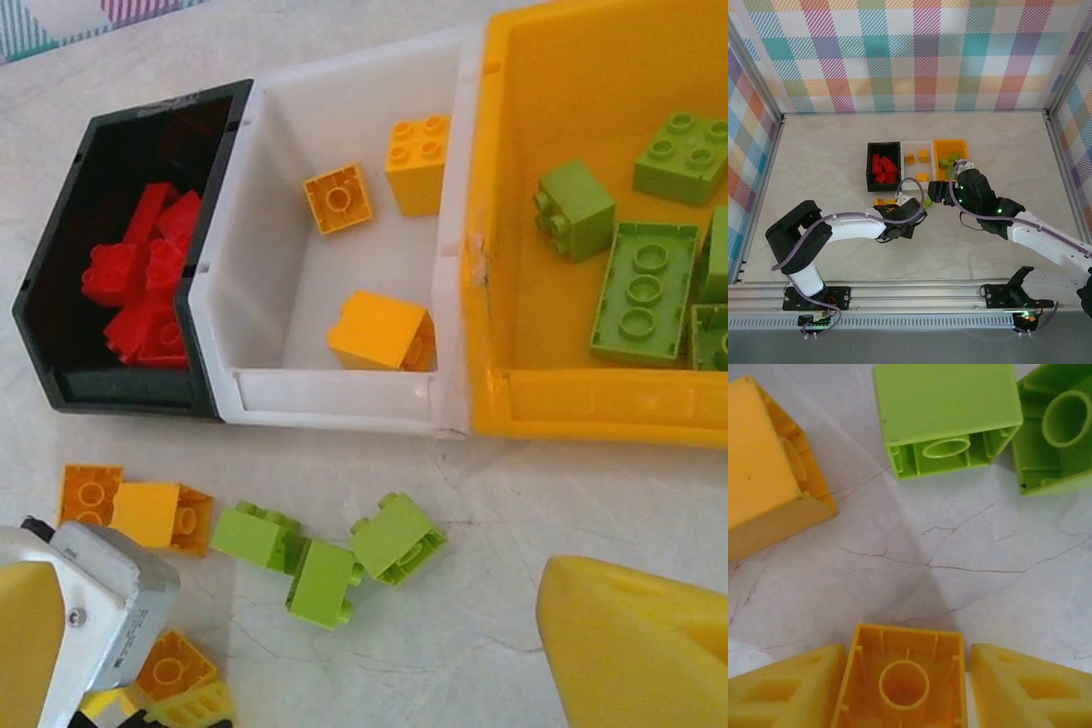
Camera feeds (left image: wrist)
Is the orange bin at <599, 402> less than 8 centimeters away from the gripper tips or not? Reply YES or NO.
Answer: NO
How far to the left or right of where the gripper is pointing is the green bricks at <326, 550>? Give it in cm.
Answer: right 1.4 centimeters
If the hand keeps moving straight where it points, how far until the fingertips are level with the green bricks at <326, 550>? Give it in cm.
Answer: 11.9 centimeters
